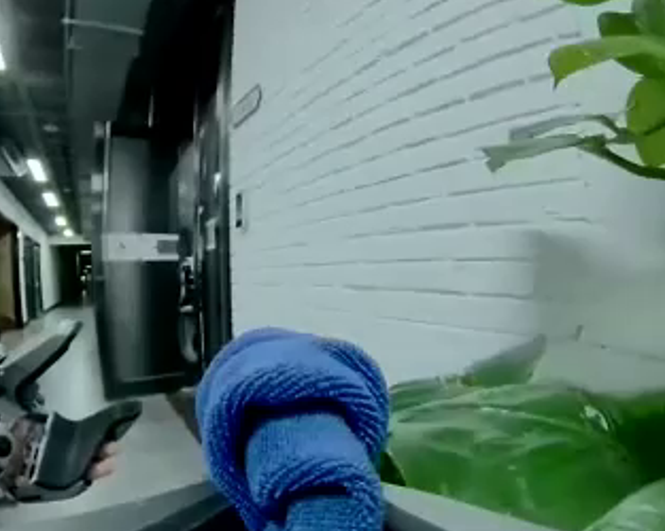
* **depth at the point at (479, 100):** 62 centimetres
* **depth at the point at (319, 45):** 99 centimetres
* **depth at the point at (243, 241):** 139 centimetres
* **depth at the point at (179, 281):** 287 centimetres
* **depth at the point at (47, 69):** 222 centimetres
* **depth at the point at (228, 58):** 155 centimetres
